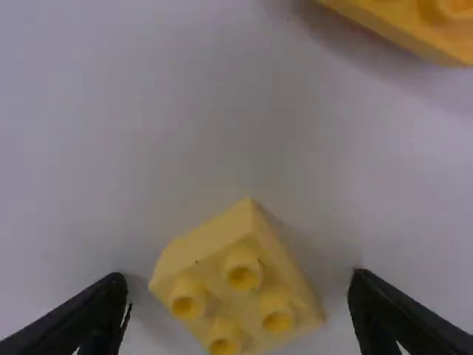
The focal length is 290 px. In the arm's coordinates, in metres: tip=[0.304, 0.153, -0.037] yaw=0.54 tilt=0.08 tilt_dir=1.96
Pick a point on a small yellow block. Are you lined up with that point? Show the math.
Small yellow block: pixel (236, 288)
Where the gripper would land: (239, 287)
Gap right in the image ≈ -0.001 m
Gap up in the image ≈ 0.016 m
Image right, in the arm's axes = (cos(yaw), sin(yaw)) = (cos(0.54), sin(0.54)) = (0.858, 0.514)
Image up, in the arm's axes = (-sin(yaw), cos(yaw)) = (-0.514, 0.858)
Move = gap right · image right + gap up · image up = -0.001 · (0.858, 0.514) + 0.016 · (-0.514, 0.858) = (-0.009, 0.013) m
New position = tip + move = (0.304, 0.153) + (-0.009, 0.013) = (0.295, 0.166) m
Length of the move = √((-0.009)² + 0.013²) = 0.016 m
Lined up (within 0.02 m)? 0.016 < 0.02, so yes
